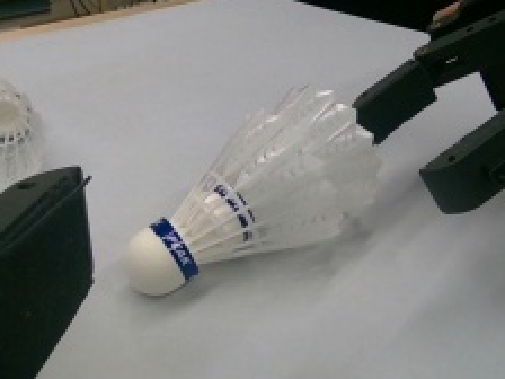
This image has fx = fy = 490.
Any idea how wide the blue-banded cork is in millimetres? Answer: About 27 millimetres.
Let me know the depth of the blue-banded cork. Answer in millimetres. Answer: About 186 millimetres.
